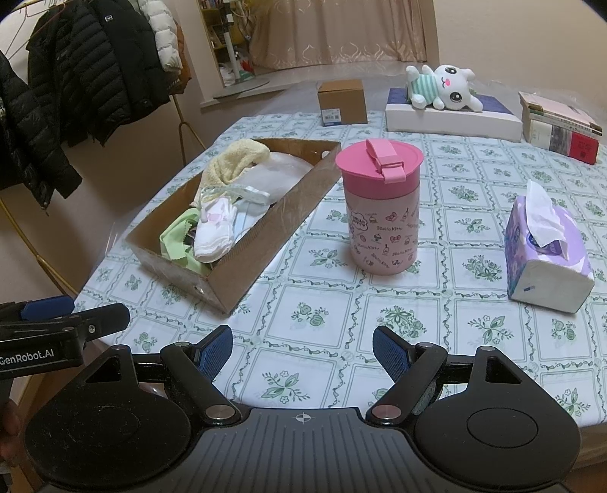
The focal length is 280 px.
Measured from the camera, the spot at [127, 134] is 123.0 centimeters away.
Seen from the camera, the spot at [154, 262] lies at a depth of 35.3 centimeters.
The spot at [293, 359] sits 27.1 centimeters from the camera.
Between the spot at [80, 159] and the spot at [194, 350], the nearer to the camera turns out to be the spot at [194, 350].
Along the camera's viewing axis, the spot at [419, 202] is 28.0 centimeters out.
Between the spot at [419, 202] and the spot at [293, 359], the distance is 20.8 centimeters.
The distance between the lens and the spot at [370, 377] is 24.1 centimeters.
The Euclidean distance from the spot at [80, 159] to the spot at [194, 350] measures 151.1 centimeters.
